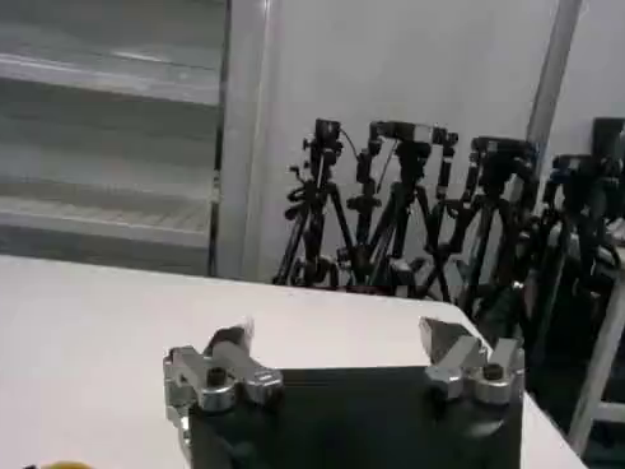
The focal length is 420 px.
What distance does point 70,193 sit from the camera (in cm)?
135.6

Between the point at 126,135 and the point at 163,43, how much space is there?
320mm

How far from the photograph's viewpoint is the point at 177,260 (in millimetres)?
1499

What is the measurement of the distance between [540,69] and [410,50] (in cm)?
51.1

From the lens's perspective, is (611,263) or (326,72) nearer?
(611,263)

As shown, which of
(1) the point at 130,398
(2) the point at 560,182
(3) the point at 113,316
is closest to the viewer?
(1) the point at 130,398

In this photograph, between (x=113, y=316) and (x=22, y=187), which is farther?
(x=22, y=187)

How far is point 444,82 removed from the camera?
157.4 centimetres

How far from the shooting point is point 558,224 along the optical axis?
1310 millimetres

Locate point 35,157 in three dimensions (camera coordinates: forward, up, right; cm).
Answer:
(144.0, 25.5, -92.4)

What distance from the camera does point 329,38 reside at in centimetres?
152.1

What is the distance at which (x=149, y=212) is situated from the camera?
1.281m

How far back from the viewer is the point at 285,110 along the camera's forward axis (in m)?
1.569

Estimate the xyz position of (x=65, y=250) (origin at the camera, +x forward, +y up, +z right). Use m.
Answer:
(1.490, -0.056, -0.855)

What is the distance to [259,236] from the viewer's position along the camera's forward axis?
1.622 meters

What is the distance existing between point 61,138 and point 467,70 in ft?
4.755

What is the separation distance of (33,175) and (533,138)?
5.978 ft

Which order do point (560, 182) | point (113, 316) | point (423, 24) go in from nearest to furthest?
1. point (113, 316)
2. point (560, 182)
3. point (423, 24)

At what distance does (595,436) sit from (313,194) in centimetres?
129.2

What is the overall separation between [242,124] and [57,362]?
114.8 cm

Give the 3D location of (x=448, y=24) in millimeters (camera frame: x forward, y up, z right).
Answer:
(1522, 762, 498)

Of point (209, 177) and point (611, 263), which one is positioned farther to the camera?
point (209, 177)

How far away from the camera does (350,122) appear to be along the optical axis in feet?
5.235
